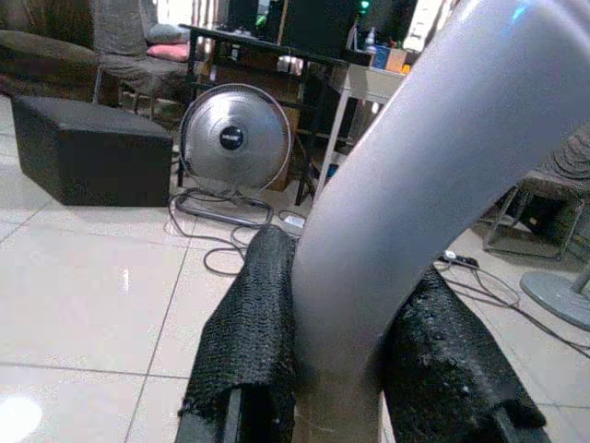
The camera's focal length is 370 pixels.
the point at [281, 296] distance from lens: 6.7cm
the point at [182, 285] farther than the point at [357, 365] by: 96.2cm
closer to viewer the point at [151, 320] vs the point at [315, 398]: The point at [315, 398]
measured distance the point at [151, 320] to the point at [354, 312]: 93.7cm
